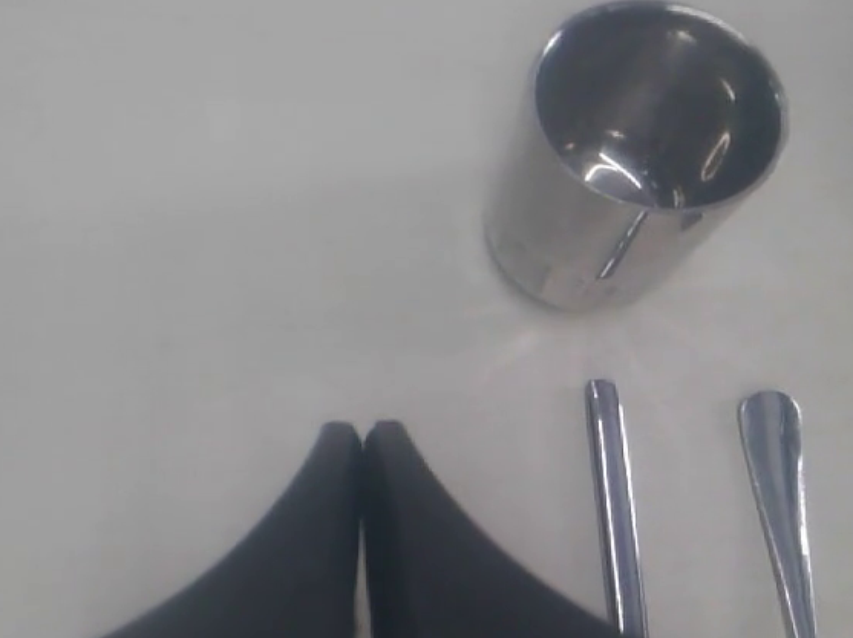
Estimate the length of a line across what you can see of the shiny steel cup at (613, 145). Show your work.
True size: about 6.8 cm
Opposite edges: (534, 66), (705, 237)
Apparent size = sqrt((705 - 534)^2 + (237 - 66)^2) = 242 px
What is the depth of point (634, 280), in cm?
24.2
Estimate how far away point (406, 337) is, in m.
0.27
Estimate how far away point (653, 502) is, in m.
0.25
